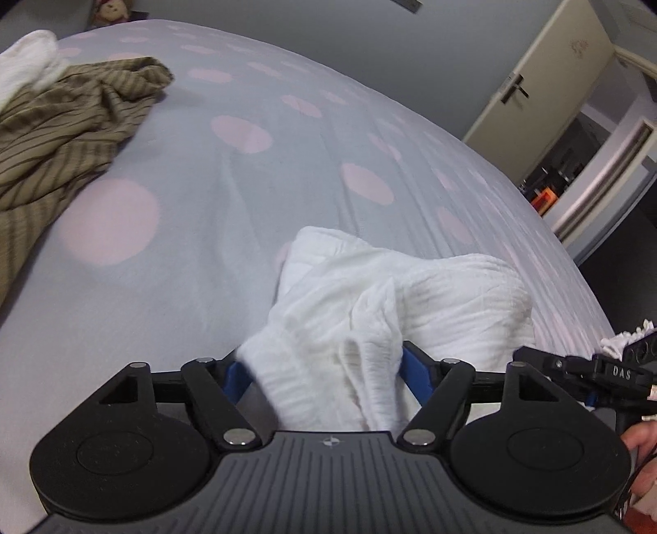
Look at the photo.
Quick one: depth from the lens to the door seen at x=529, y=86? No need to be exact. 153 centimetres.
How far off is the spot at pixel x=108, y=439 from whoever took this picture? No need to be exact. 5 centimetres.
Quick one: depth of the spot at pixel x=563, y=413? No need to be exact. 6 centimetres.
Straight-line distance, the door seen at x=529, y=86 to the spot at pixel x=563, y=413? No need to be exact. 240 centimetres.
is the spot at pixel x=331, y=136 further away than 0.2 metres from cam Yep.
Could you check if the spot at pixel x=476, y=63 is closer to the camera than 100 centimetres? Nope.
